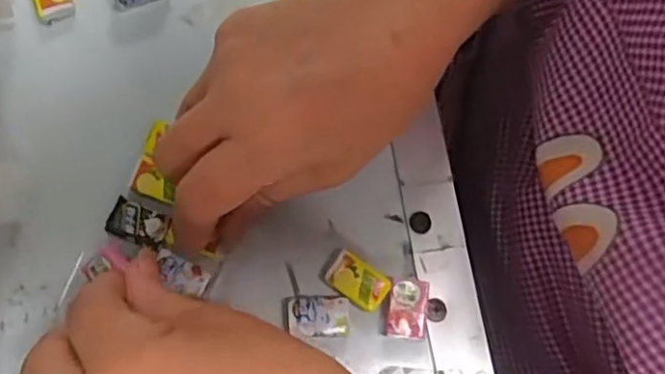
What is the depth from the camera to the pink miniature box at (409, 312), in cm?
27.4
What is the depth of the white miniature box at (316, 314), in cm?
27.2
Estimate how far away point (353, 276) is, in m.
0.27
